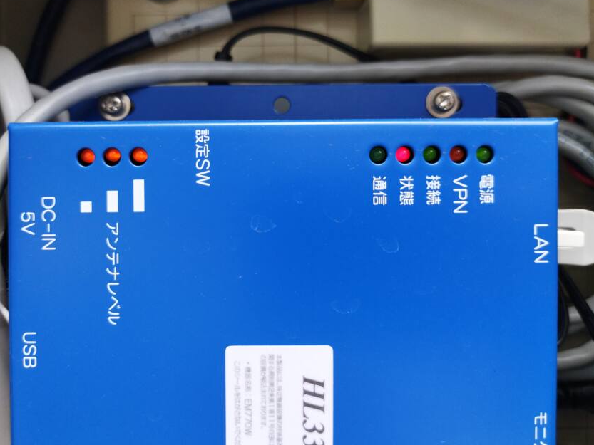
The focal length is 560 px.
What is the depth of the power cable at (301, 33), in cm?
16.6
